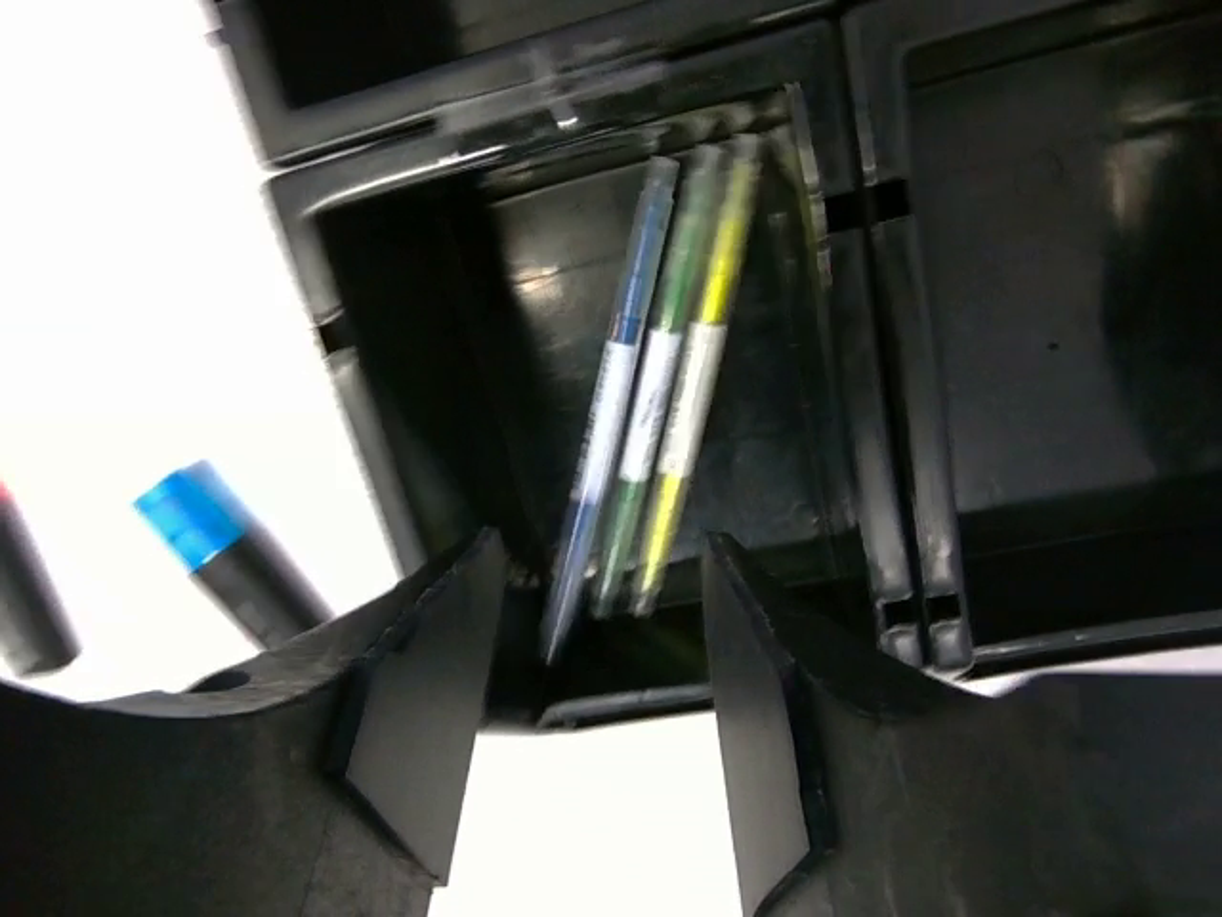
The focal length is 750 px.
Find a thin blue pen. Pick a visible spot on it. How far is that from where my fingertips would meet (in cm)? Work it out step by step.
Where the fingertips would meet: at (598, 549), depth ≈ 14.9 cm
Thin blue pen: at (613, 390), depth ≈ 23.0 cm
Ahead = object depth - fingertip depth = 23.0 - 14.9 = 8.1 cm
Right of the fingertips ≈ 0.2 cm
Down from the fingertips ≈ -3.8 cm
Straight-line distance = √(ahead² + right² + down²) = √(8.1² + 0.2² + (-3.8)²) = 8.9 cm
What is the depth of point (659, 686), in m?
0.23
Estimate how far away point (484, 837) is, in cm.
30.8
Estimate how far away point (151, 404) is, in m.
0.26
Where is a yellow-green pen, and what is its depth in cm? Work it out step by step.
Position in the image: (707, 335)
Edge pixels: (641, 613), (753, 137)
Span in the image = √((753 - 641)² + (613 - 137)²) = 489 px
Physical span ≈ 15.3 cm
Distance = focal length × physical span / span in the image = 750 × 15.3 / 489 = 23.5 cm
